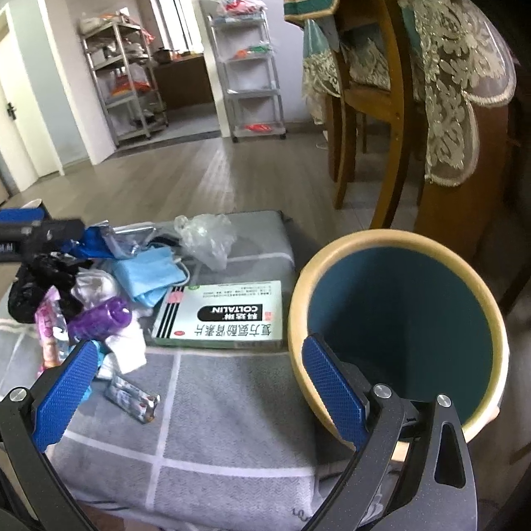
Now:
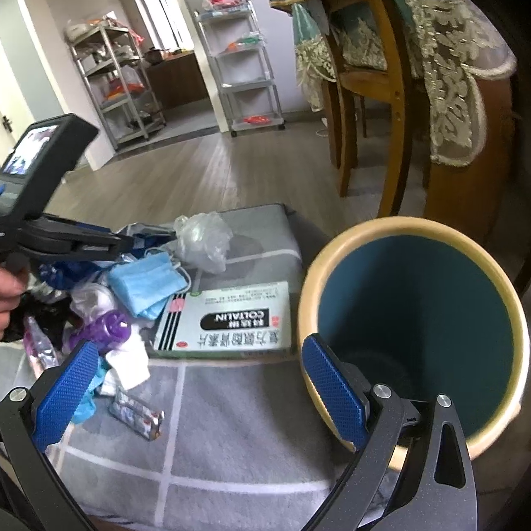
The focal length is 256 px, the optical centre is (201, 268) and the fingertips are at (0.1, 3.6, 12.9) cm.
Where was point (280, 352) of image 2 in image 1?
[271, 344]
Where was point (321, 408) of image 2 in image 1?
[316, 404]
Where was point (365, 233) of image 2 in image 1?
[356, 242]
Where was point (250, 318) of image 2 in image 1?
[245, 312]
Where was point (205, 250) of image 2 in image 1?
[211, 248]
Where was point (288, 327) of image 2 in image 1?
[279, 322]
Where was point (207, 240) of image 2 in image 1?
[214, 239]
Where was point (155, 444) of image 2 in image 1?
[149, 427]
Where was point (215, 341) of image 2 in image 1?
[211, 331]
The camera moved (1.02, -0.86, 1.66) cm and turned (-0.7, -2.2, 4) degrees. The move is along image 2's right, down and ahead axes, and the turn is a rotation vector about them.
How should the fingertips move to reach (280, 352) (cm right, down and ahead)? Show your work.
Same point in image 1: (271, 344)
Lens distortion: too large to triangulate
Estimated depth ≈ 19.6 cm
Right of the camera ≈ 6.5 cm
Down from the camera ≈ 7.0 cm
From the fingertips = (right, down, depth) - fingertips = (6.5, 7.0, 19.6) - (0.1, 3.6, 12.9) = (6.4, 3.4, 6.7) cm
Between the fingers? no
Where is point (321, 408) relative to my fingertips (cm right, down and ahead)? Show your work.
Same point in image 1: (316, 404)
Lens distortion: too large to triangulate
Estimated depth ≈ 13.8 cm
Right of the camera ≈ 8.0 cm
Down from the camera ≈ 9.3 cm
From the fingertips = (right, down, depth) - fingertips = (8.0, 9.3, 13.8) - (0.1, 3.6, 12.9) = (7.9, 5.7, 0.9) cm
Between the fingers? no
